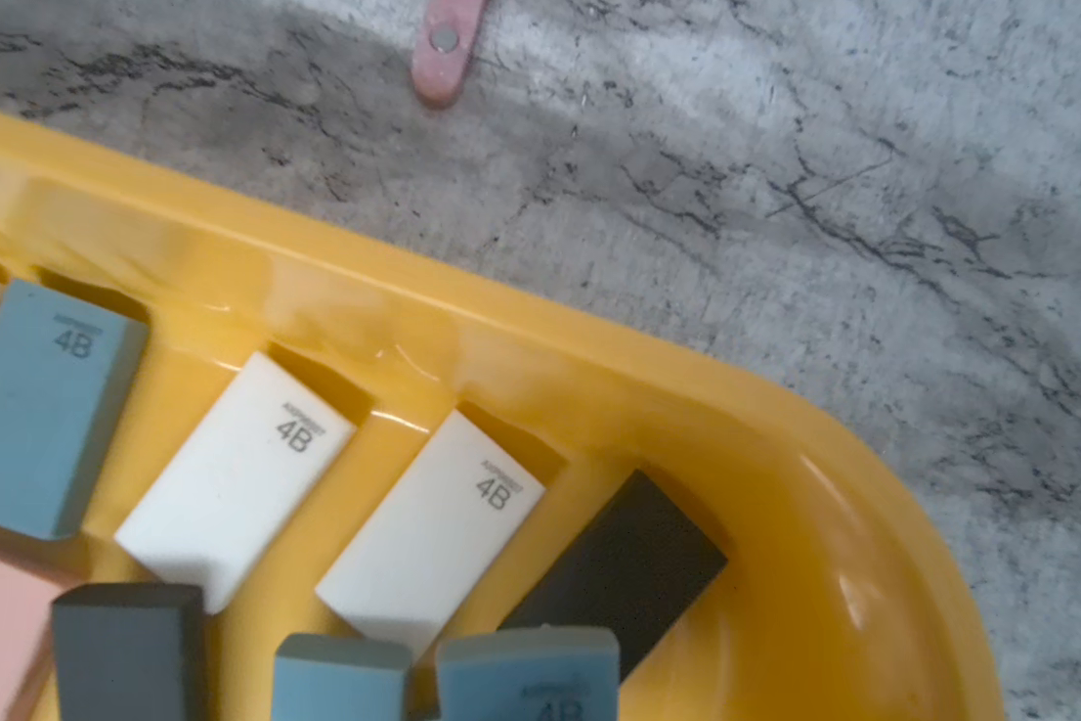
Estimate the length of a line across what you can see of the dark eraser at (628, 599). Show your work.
Actual span ≈ 2.5 cm
Edge pixels: (568, 546), (665, 632)
Apparent span = √((665 − 568)² + (632 − 546)²) = 130 px
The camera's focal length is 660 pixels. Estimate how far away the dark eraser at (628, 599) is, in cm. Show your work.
Depth = focal length × actual span ÷ apparent span = 660 × 2.5 ÷ 130 = 12.7 cm
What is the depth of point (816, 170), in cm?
15.9
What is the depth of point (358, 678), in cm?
12.1
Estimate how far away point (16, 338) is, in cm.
12.8
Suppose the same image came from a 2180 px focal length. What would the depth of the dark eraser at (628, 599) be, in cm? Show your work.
Depth = focal length × actual span ÷ apparent span = 2180 × 2.5 ÷ 130 = 41.9 cm
